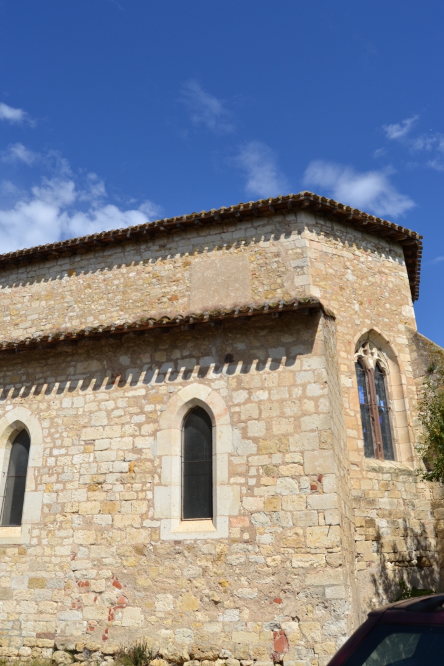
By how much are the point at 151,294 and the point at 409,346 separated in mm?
5375

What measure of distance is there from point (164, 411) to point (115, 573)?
253cm

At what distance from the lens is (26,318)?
40.3 ft

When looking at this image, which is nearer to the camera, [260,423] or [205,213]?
[260,423]

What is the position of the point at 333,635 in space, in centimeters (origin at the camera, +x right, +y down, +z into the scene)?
(144, 392, 709)

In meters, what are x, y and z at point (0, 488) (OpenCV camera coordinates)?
(-3.90, 2.75, 9.64)

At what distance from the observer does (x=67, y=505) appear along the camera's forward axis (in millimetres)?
8859

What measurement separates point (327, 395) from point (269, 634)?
3.35 meters

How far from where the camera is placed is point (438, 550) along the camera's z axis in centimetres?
983

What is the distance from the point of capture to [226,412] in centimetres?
855

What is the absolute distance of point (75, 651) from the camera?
8125mm

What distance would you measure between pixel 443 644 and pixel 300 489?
5415 millimetres

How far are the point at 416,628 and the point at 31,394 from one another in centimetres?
854

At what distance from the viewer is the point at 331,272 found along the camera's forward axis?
10664mm

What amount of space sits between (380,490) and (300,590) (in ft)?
9.39

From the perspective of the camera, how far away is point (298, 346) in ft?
28.0

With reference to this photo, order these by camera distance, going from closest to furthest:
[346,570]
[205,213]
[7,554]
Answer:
1. [346,570]
2. [7,554]
3. [205,213]

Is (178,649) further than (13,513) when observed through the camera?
No

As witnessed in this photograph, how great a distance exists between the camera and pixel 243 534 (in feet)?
25.7

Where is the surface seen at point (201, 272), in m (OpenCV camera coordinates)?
(-0.43, -1.24, 11.16)

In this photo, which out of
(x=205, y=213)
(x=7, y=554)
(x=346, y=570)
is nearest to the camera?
(x=346, y=570)

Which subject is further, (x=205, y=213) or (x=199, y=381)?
(x=205, y=213)

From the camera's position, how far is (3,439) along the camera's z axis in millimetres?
9891
